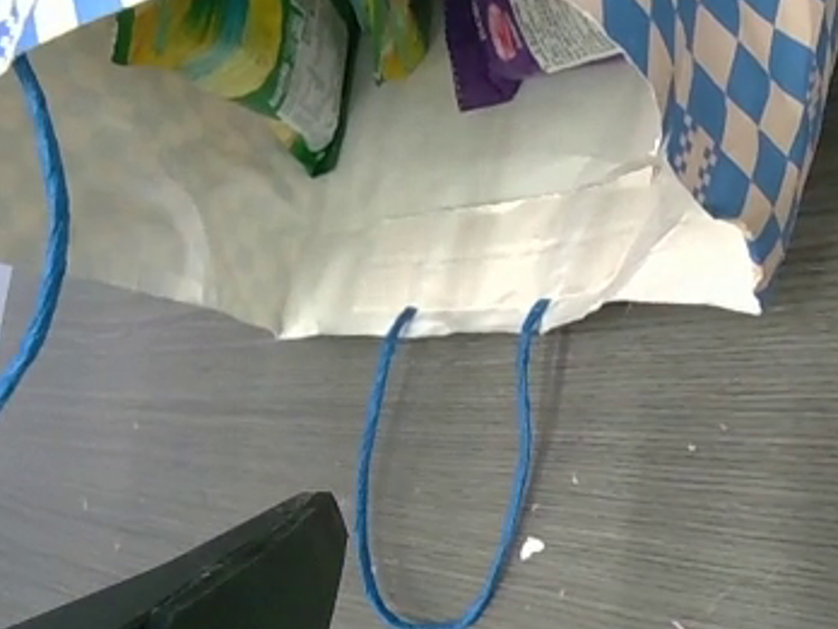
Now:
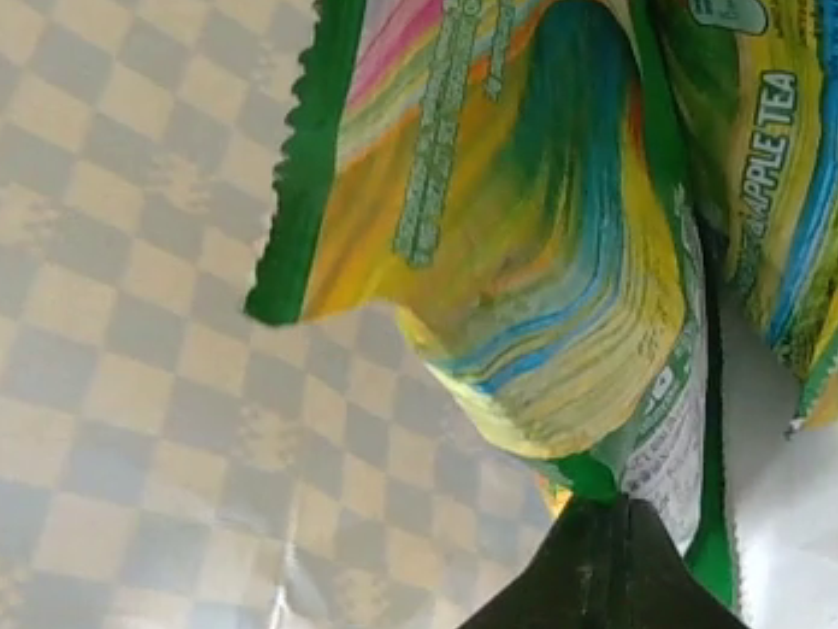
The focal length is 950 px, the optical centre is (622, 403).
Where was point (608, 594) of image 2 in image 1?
on the gripper
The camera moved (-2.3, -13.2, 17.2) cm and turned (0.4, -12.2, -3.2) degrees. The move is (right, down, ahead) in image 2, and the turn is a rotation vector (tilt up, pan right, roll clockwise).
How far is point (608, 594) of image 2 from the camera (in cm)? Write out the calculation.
Match in image 1: it moves with the camera, so can't triangulate
Depth by eye ~ 10.1 cm
